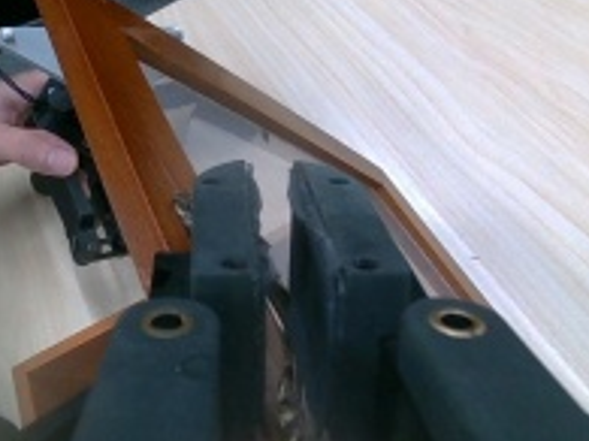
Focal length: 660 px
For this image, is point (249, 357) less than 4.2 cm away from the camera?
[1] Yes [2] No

2

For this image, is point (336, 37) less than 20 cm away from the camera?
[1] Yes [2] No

2

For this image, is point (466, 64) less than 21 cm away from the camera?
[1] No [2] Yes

1

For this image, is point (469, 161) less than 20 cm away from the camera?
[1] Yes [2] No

2

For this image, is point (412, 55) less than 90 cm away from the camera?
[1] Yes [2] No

1

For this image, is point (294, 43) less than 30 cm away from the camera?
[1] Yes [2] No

2

